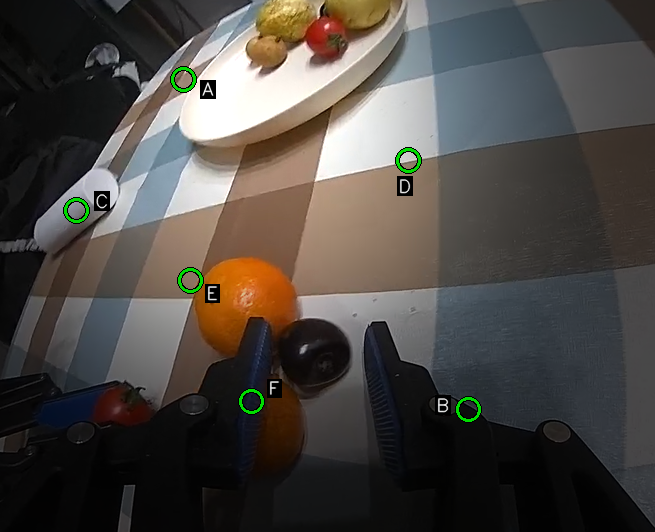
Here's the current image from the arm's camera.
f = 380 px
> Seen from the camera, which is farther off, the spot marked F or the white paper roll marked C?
white paper roll marked C
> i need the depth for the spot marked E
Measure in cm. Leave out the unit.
21.7
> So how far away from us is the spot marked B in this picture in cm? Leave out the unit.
7.8
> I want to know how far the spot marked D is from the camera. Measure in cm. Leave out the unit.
17.7
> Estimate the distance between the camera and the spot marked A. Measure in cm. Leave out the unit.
43.6
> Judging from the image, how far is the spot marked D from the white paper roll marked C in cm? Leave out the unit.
32.6
